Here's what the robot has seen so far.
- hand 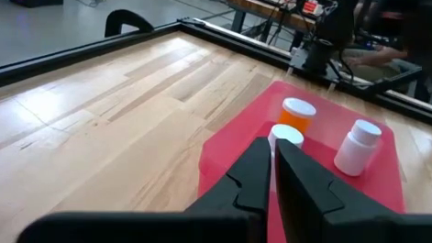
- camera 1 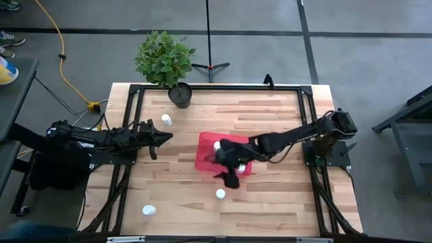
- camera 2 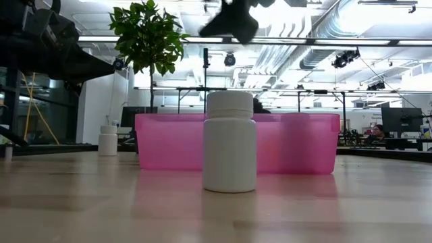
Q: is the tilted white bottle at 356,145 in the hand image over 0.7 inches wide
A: Yep
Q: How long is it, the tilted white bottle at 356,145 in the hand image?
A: 3.0 inches
